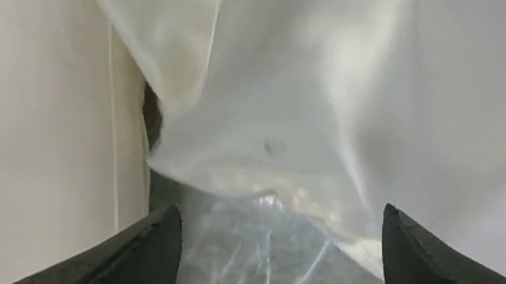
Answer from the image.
I'm aiming for the pillow at <18, 148>: left or right from here? Reply in plain English.

Left, judging by the image.

What is the remaining forward travel for the fingers to reach the pillow at <18, 148>? Reply in plain English.

Approximately 11.4 cm.

